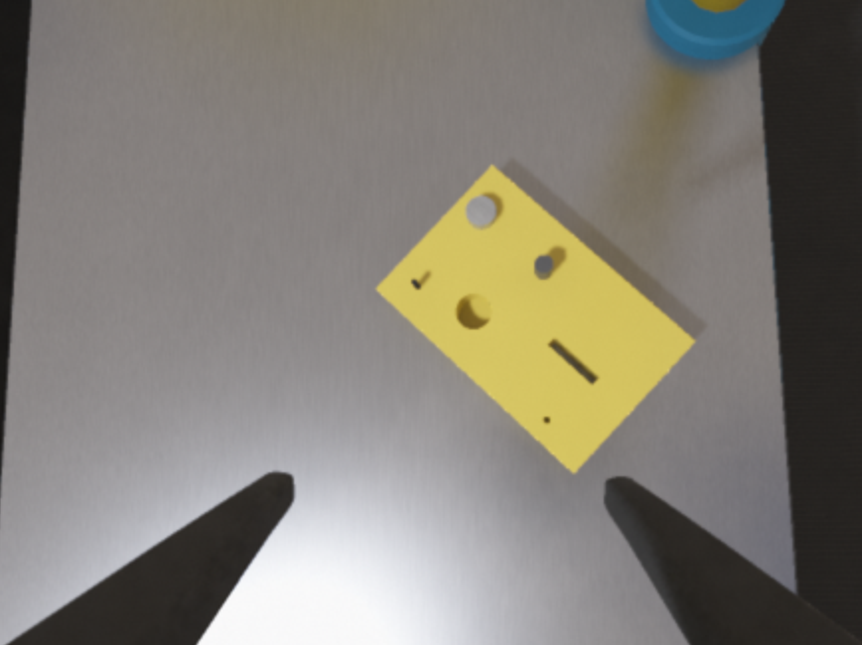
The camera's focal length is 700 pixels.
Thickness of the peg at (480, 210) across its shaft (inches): 0.8
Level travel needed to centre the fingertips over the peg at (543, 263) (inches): 4.7
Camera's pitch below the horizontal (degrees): 77
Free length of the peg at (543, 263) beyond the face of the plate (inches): 0.7
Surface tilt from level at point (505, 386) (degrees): 0
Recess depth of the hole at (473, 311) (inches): 0.7
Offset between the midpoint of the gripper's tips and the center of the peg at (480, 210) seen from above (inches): 6.1
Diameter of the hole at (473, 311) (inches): 0.9
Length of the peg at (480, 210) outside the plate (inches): 0.4
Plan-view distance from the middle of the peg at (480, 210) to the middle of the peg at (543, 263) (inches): 2.1
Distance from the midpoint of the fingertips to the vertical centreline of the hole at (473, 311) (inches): 3.7
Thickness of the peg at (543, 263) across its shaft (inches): 0.5
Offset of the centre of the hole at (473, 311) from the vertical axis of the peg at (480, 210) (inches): 2.5
